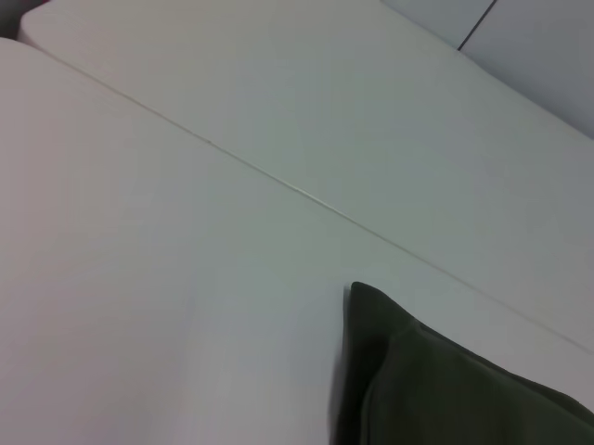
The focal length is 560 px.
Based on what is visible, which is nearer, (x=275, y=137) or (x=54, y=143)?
(x=54, y=143)

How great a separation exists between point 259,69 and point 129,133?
183 millimetres

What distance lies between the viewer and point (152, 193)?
0.939 ft

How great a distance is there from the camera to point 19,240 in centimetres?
22.6

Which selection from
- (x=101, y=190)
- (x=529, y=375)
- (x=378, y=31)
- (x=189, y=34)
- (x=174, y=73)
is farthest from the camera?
(x=378, y=31)

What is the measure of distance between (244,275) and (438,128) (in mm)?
374

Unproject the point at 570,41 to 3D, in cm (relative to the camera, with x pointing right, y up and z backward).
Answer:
(41.3, 27.5, -84.4)

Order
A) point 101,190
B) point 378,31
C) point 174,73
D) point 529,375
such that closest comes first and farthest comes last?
point 101,190, point 529,375, point 174,73, point 378,31

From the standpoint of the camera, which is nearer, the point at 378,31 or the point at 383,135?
the point at 383,135

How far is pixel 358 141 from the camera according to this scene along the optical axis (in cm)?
46.0

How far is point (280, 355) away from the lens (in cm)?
25.0

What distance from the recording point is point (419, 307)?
331 mm

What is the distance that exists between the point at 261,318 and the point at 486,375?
0.386 feet

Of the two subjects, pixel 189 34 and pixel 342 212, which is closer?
pixel 342 212

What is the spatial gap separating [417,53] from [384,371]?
58.9cm

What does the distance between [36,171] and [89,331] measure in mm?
88

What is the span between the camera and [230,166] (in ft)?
1.113

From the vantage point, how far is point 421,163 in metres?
0.492

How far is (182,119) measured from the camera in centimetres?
35.1

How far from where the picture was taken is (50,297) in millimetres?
214

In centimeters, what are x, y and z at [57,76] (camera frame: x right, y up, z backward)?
(-13.0, 8.4, -31.8)

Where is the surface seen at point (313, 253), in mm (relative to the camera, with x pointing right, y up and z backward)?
(13, -15, -317)

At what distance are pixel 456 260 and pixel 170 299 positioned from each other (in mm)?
226
